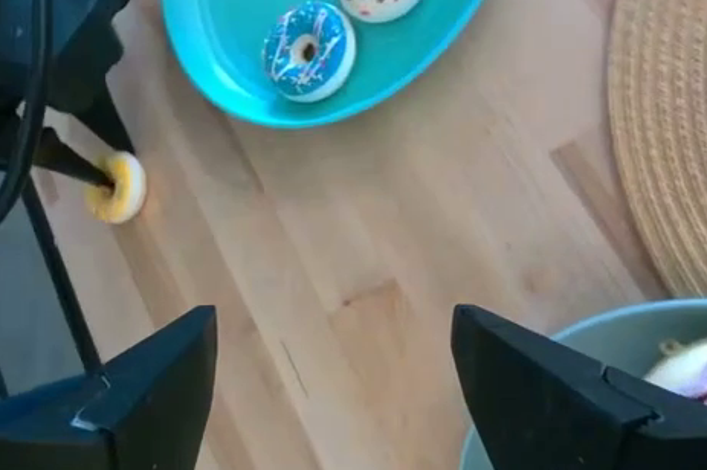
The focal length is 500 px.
For the tool tip to get to the donut at (309, 45), move it 1 cm left, 6 cm up and 17 cm forward.
